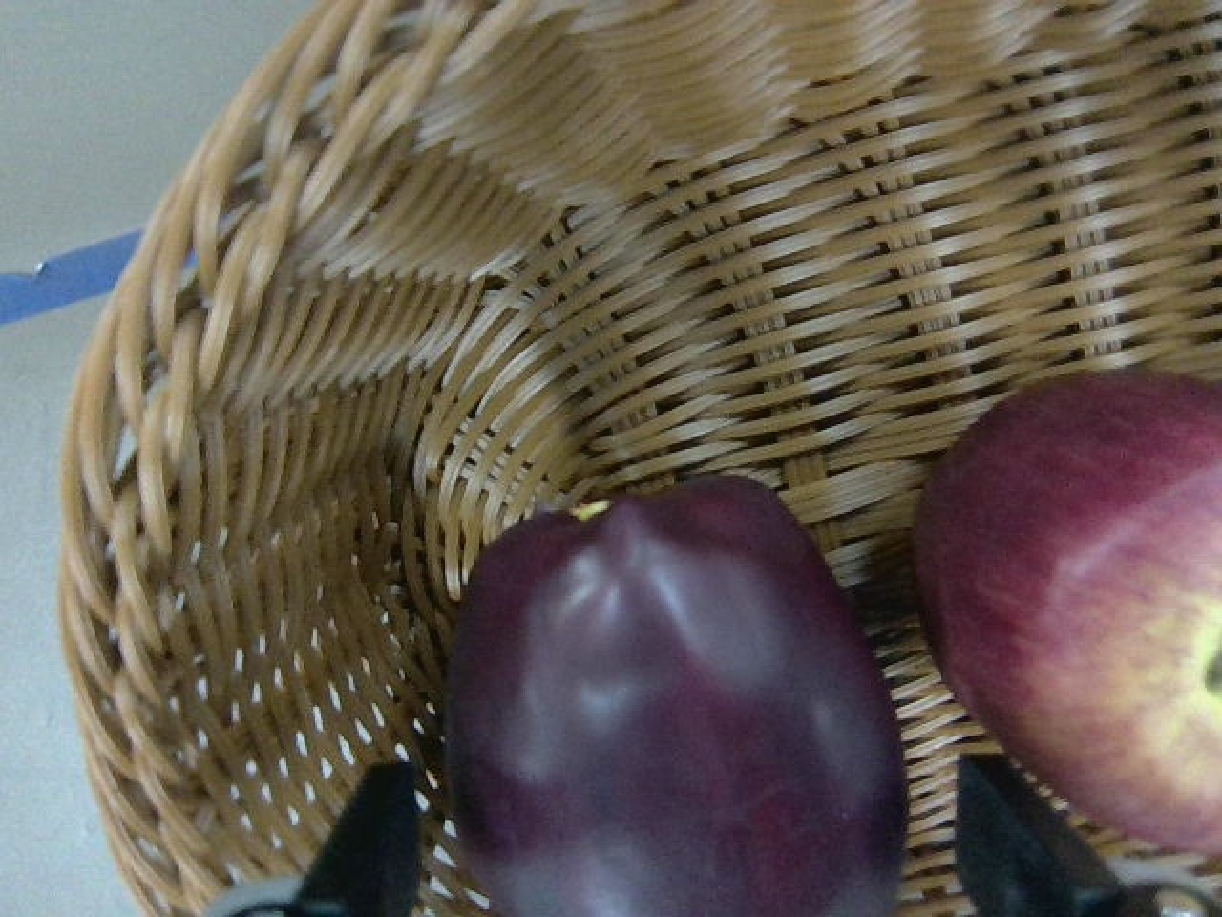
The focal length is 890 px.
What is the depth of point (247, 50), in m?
0.175
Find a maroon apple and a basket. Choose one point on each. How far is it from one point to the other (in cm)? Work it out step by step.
Maroon apple: pixel (673, 730), depth ≈ 13.3 cm
Basket: pixel (489, 262), depth ≈ 17.1 cm
Offset in the image plane ≈ 8.5 cm
Depth offset = 17.1 − 13.3 = 3.8 cm
Total distance = √(offset in the image plane² + depth offset²) = √(8.5² + 3.8²) = 9.3 cm
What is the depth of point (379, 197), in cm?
12.7
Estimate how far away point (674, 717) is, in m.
0.133
